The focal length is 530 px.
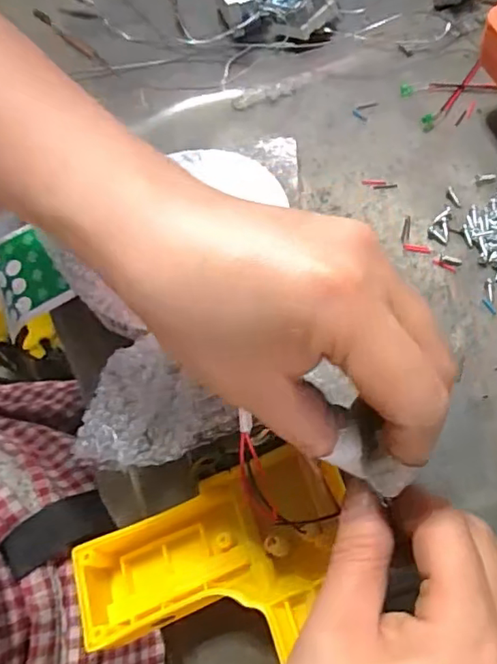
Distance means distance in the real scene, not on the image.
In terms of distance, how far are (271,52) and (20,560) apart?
34.6cm

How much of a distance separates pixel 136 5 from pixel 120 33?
0.026 metres

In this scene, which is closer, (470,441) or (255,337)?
(255,337)

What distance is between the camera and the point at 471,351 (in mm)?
269

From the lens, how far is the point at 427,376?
14.3 centimetres

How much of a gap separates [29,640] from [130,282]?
0.702 feet

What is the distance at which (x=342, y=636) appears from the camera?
148 millimetres

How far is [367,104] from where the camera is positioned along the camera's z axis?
34.9 centimetres

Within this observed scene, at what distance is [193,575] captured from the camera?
252mm

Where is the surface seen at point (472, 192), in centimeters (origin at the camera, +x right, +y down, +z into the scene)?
(14.2, -8.6, 30.6)

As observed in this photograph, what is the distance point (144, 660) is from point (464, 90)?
405mm

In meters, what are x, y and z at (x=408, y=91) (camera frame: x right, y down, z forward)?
(0.112, -0.161, 0.342)

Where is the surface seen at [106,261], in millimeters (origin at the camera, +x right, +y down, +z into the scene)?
(-38, -21, 175)

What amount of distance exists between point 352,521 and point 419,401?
60 millimetres

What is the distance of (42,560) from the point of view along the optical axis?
31.4 cm

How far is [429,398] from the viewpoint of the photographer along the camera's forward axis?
14.1cm

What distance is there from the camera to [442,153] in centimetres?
32.3

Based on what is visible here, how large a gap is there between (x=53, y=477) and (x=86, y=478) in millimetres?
18

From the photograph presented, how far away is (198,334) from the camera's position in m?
0.161
